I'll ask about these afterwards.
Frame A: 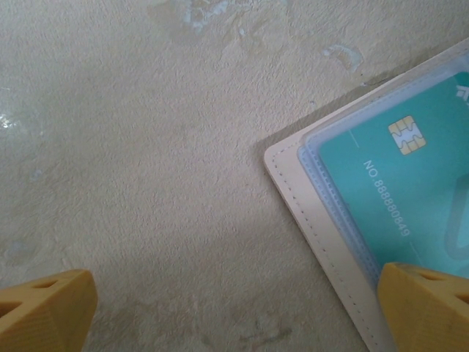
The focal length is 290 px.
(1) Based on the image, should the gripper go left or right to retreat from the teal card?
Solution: left
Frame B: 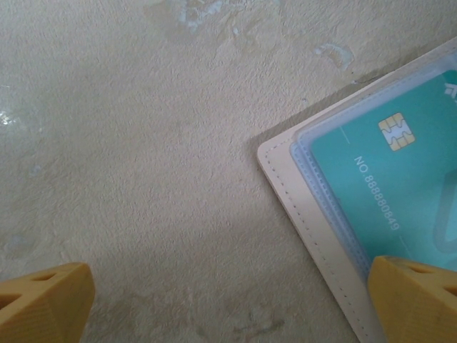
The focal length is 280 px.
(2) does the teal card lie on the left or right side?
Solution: right
